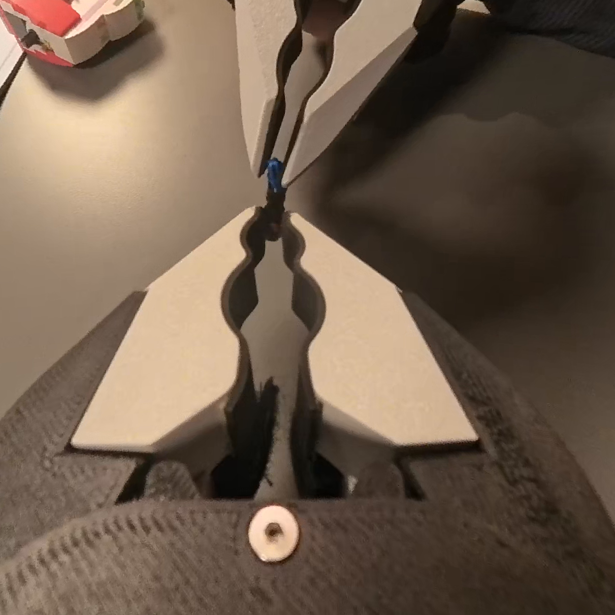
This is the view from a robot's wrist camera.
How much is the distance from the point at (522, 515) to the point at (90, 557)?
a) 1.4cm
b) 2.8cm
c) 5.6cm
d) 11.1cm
c
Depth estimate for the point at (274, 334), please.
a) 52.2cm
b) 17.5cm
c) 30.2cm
b
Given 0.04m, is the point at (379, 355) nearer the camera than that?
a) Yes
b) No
b
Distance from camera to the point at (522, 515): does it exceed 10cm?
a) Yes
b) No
b
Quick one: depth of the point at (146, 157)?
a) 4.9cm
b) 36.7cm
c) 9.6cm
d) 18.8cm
d
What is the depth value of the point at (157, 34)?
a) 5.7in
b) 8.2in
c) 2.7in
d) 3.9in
b
